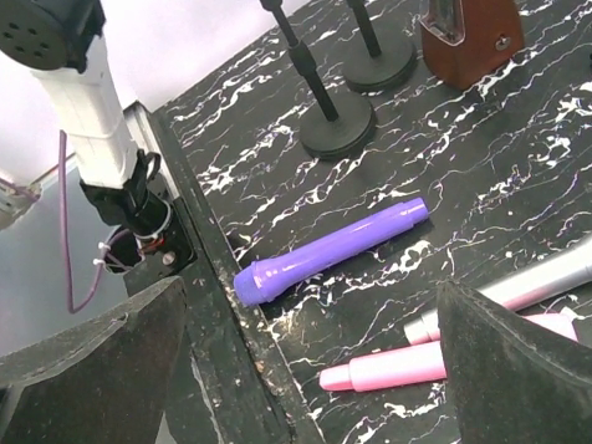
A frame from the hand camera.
(1) Is the spot at <447, 76> in excess of 40cm from the lens? Write 1 for yes and 0 for no.
Solution: 1
(2) the camera and the spot at <207, 6> less than 100cm apart? Write 1 for yes and 0 for no.
Solution: 1
(3) Length of the straight line joining the spot at <392, 239> and the spot at <377, 154>?
Solution: That's roughly 13cm.
(4) the camera and the spot at <286, 302> less than 80cm apart? Write 1 for yes and 0 for no.
Solution: 1
(5) Find the depth of the spot at <377, 154>.
Solution: Approximately 62cm.
(6) checking depth order, the spot at <117, 57> or the spot at <392, 239> nearer the camera?
Solution: The spot at <392, 239> is closest.
(7) Please tell me the depth of the spot at <294, 236> as seen from the camera.
Solution: Close to 61cm.
(8) Give the 3D distance separating the spot at <294, 236> and the spot at <447, 76>.
Solution: I get 29cm.
